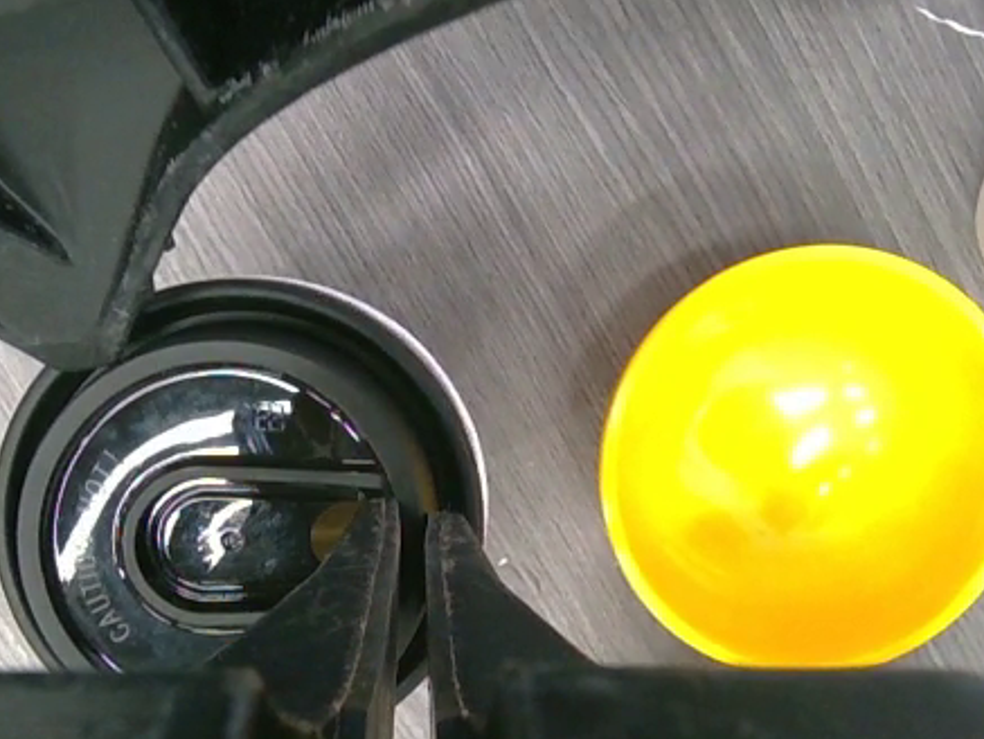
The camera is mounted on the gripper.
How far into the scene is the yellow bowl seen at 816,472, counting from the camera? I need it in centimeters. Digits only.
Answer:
25.9
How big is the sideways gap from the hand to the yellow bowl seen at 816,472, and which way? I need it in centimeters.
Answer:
11.7 to the right
